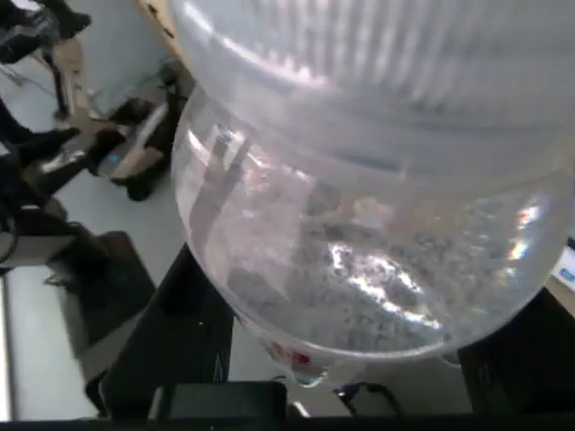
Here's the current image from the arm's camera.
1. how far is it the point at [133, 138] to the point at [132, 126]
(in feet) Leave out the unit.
0.3
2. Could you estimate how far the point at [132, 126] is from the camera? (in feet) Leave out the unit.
6.2
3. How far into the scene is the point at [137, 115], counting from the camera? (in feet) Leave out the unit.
6.3
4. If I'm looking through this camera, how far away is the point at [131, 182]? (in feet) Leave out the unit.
6.2
